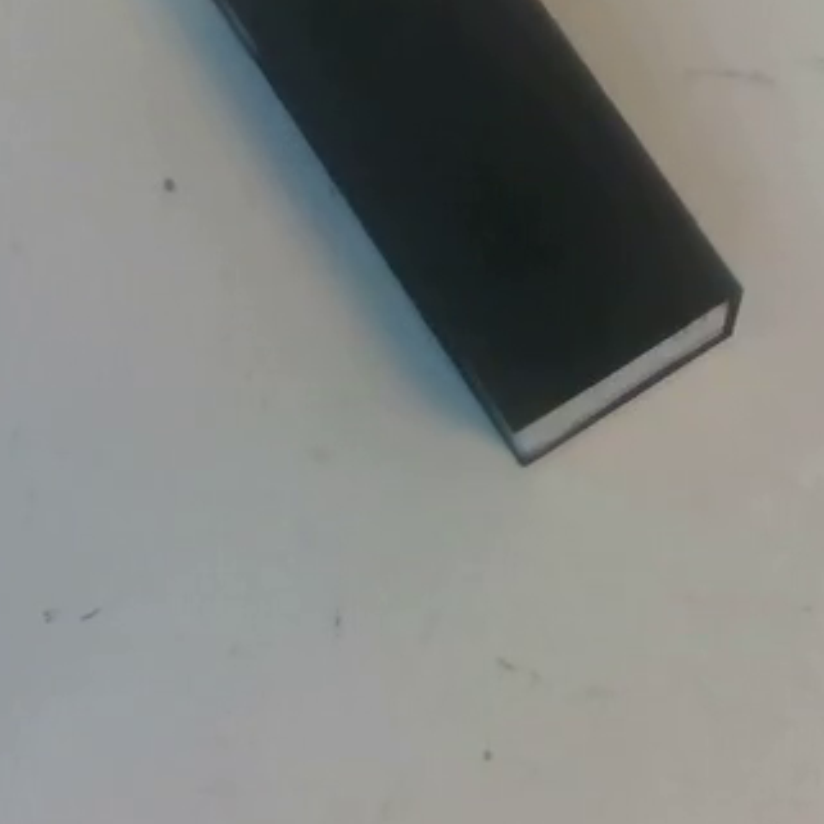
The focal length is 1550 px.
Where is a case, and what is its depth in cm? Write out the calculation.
Location: (465, 152)
Endpoints: (350, 207), (579, 55)
Size in pixels = √((579 − 350)² + (207 − 55)²) = 275 px
True size ≈ 7.0 cm
Distance = focal length × true size ÷ size in pixels = 1550 × 7.0 ÷ 275 = 39.5 cm
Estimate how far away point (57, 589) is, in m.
0.443
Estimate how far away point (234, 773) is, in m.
0.427
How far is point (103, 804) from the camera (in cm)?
43.1
